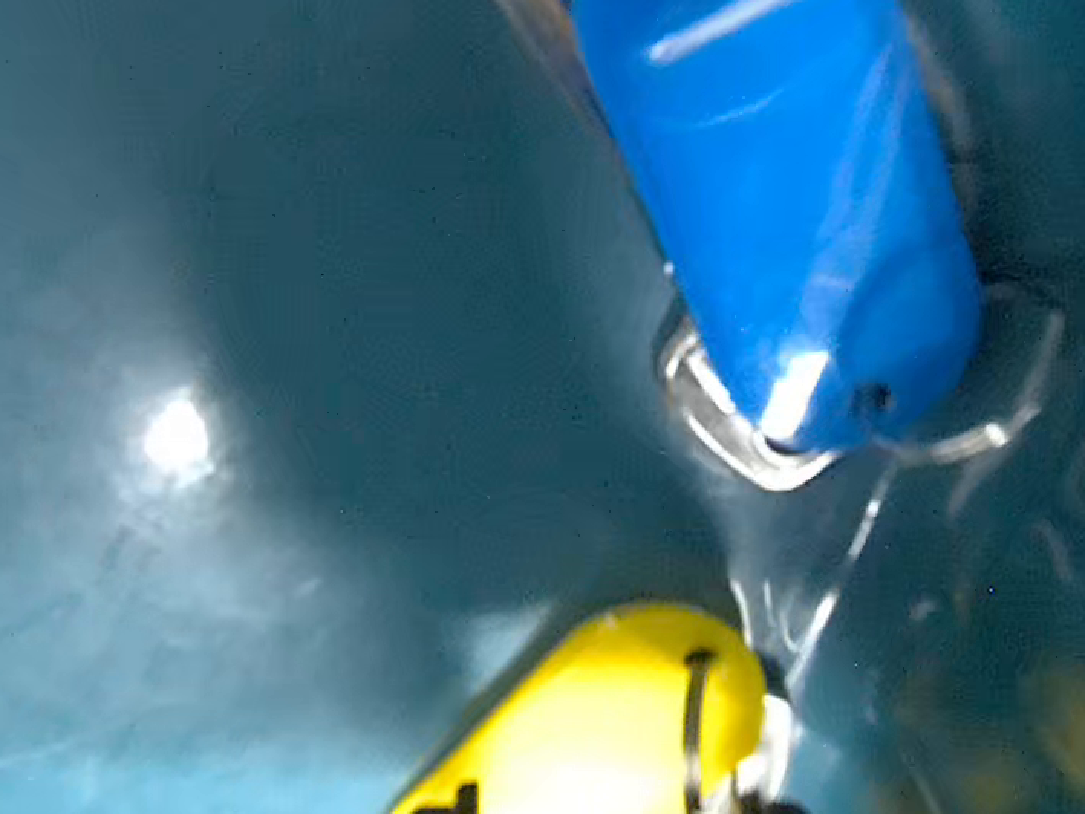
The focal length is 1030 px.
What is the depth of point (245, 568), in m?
0.099
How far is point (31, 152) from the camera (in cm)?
7.7
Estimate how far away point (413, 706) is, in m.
0.106
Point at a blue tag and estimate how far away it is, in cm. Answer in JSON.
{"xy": [749, 57], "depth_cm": 7.6}
